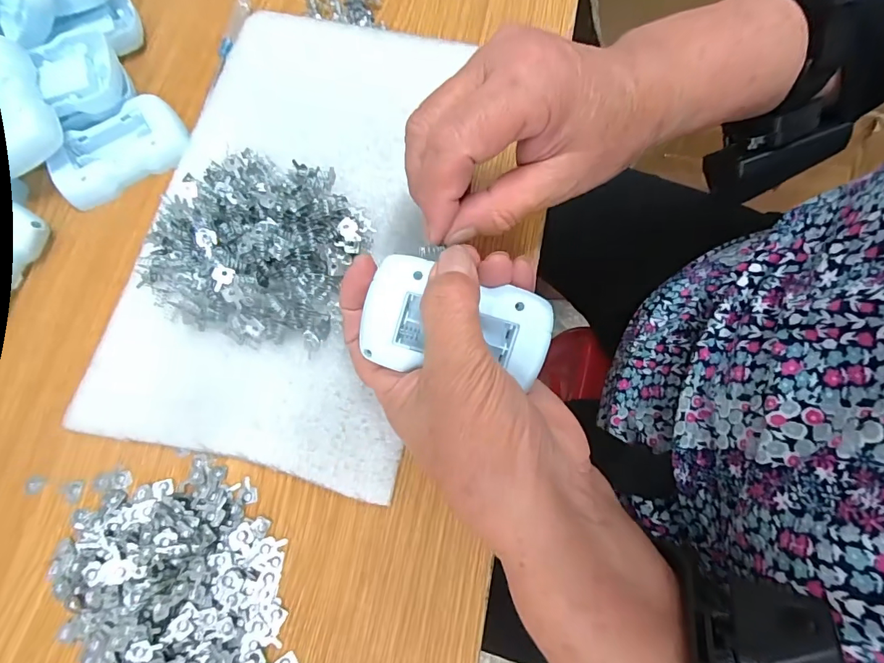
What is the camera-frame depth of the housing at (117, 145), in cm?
30.3
